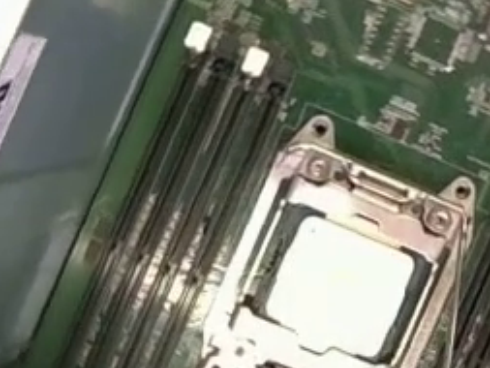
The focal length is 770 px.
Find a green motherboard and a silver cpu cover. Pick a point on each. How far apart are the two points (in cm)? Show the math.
Green motherboard: pixel (403, 24), depth ~ 27.6 cm
Silver cpu cover: pixel (339, 283), depth ~ 26.6 cm
Offset across the image ~ 9.3 cm
Depth offset = 27.6 - 26.6 = 1.0 cm
Total distance = sqrt(offset across the image**2 + depth offset**2) = sqrt(9.3**2 + 1.0**2) = 9.4 cm
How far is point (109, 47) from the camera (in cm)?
21.8
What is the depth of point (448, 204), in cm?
27.1
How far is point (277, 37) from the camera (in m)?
0.27
